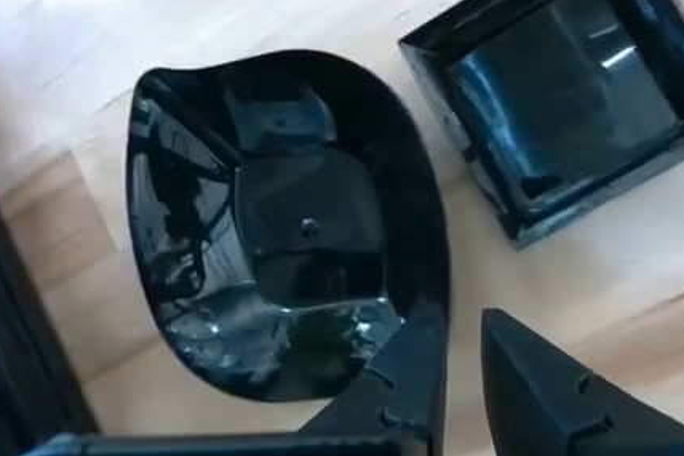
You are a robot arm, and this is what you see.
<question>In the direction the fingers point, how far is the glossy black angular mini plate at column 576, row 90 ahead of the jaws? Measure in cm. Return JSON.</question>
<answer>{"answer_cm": 4.5}</answer>
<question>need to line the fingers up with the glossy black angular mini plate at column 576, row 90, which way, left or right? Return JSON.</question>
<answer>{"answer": "right"}</answer>
